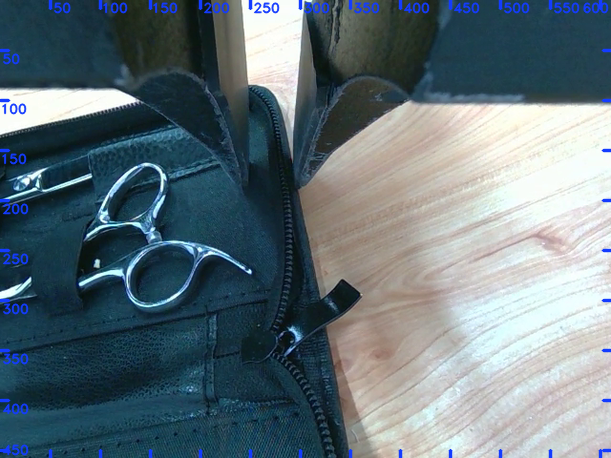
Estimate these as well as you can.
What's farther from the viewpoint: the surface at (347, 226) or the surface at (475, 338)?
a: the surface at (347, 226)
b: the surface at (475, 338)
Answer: a
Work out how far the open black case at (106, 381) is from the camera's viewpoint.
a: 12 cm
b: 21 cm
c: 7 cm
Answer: a
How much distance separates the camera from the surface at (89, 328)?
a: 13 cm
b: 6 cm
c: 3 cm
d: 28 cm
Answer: a
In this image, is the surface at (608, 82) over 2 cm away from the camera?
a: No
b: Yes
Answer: b
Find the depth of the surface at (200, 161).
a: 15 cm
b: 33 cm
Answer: a
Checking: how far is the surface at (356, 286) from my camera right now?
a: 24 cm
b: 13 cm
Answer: b
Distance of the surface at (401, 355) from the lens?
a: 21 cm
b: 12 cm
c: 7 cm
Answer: b
